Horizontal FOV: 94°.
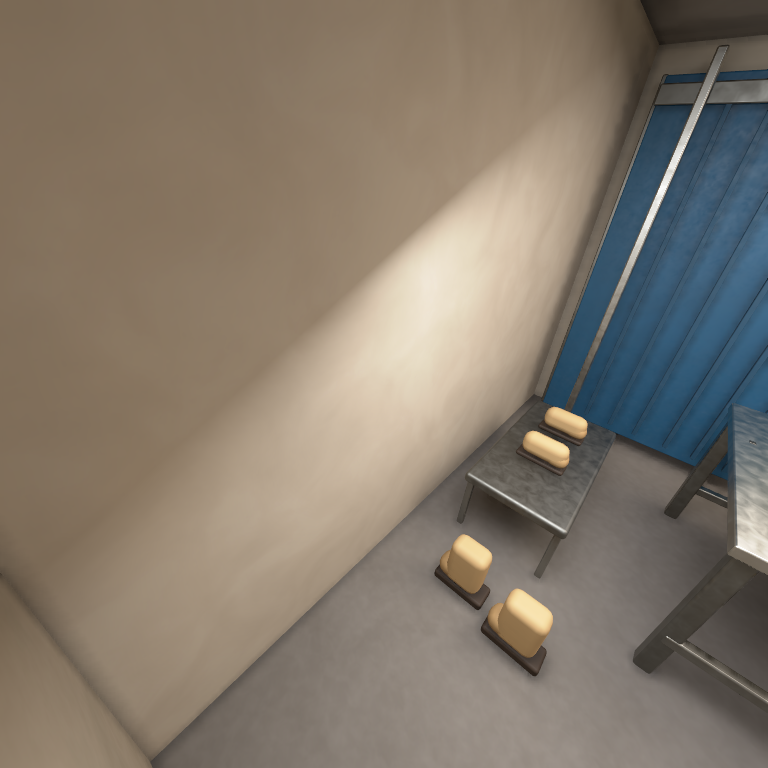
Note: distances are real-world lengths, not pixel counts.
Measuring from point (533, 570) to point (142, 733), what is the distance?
5.661 feet

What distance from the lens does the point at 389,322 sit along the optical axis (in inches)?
47.72

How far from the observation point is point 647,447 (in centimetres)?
290.1

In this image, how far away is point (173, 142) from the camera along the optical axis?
1.881ft

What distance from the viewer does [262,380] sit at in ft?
2.953

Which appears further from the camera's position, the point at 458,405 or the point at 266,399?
the point at 458,405

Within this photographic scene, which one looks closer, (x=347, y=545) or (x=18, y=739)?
(x=18, y=739)

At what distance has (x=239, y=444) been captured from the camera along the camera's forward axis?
36.47 inches

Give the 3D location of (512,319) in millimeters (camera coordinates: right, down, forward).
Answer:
(776, -389, 2148)

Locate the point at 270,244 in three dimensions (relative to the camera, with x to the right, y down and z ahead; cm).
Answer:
(-24.6, -30.2, 77.0)

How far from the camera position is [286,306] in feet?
2.841

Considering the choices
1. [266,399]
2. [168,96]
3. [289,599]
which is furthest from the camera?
[289,599]

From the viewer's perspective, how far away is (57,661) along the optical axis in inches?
27.58

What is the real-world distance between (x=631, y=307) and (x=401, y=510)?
83.72 inches

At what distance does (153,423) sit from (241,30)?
718 mm

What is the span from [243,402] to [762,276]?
9.380 ft

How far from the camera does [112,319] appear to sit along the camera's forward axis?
60.6cm

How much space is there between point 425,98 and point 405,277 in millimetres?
469

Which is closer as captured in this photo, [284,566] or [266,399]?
[266,399]

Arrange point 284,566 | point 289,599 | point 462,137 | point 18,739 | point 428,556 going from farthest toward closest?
point 428,556 → point 289,599 → point 284,566 → point 462,137 → point 18,739

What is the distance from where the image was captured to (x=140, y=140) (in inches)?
21.34

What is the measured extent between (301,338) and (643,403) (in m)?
2.768

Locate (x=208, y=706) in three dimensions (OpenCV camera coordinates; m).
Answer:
(-0.644, 1.183, 1.306)
